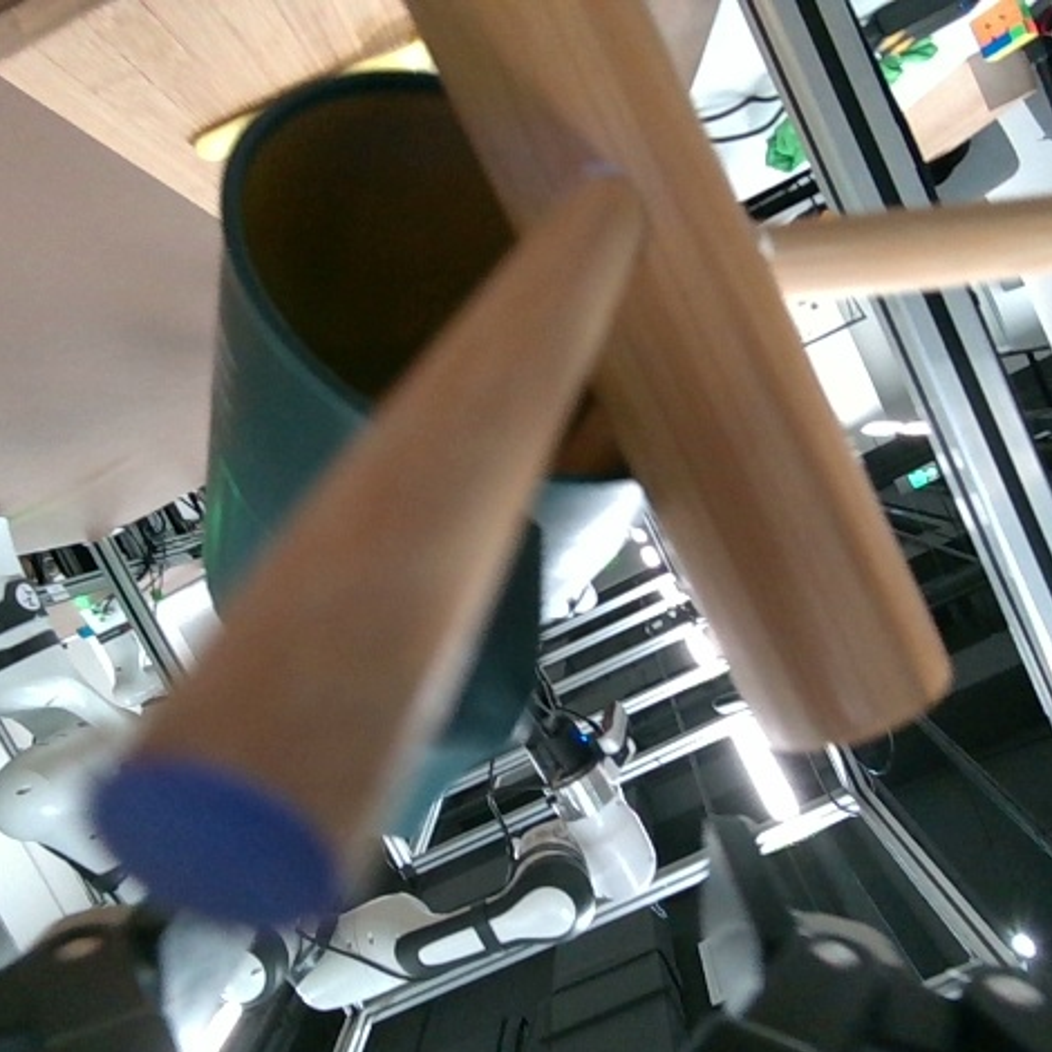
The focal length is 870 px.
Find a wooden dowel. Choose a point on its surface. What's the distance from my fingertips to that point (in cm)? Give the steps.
Where the fingertips would meet: at (485, 874), depth ≈ 16.4 cm
Wooden dowel: at (565, 88), depth ≈ 9.0 cm
Forward = object depth − fingertip depth = 9.0 − 16.4 = -7.4 cm
Right of the fingertips ≈ 1.3 cm
Down from the fingertips ≈ -11.0 cm
Distance = √(forward² + right² + down²) = √((-7.4)² + 1.3² + (-11.0)²) = 13.3 cm
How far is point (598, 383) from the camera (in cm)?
9.9
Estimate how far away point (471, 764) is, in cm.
12.7
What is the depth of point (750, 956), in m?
0.119
